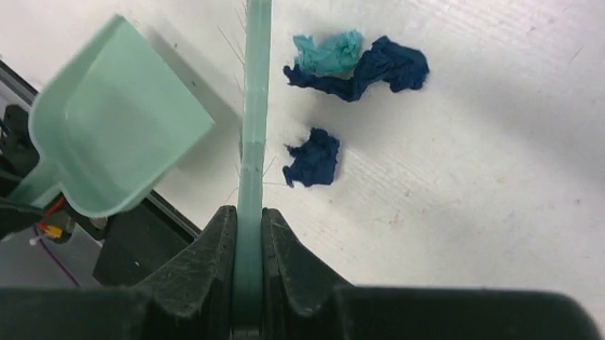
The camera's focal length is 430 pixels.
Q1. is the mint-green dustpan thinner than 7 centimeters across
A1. Nope

